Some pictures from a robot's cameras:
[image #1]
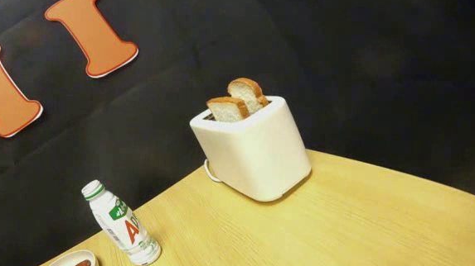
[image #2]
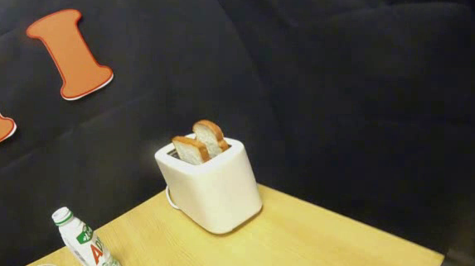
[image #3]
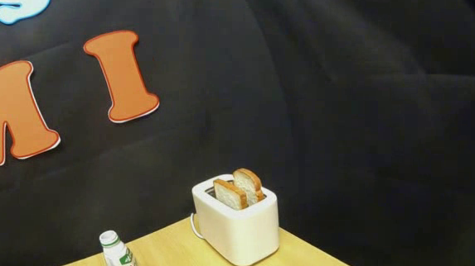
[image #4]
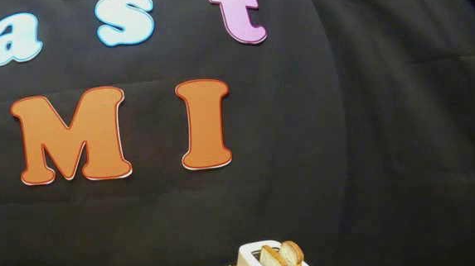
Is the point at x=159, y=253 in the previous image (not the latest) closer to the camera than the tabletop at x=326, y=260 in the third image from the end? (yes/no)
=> No
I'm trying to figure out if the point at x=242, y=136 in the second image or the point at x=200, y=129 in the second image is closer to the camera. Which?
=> The point at x=200, y=129 in the second image
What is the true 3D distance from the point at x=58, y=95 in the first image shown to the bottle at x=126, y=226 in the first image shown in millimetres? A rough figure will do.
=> 455 mm
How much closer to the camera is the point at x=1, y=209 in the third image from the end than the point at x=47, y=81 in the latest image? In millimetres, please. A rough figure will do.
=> 148 mm
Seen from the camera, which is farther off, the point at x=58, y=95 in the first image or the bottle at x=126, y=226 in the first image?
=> The point at x=58, y=95 in the first image
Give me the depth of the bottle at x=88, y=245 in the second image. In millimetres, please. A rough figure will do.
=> 357 mm
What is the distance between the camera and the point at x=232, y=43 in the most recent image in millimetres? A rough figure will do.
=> 848 mm
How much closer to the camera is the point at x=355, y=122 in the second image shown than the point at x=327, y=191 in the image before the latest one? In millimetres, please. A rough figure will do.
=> 179 mm
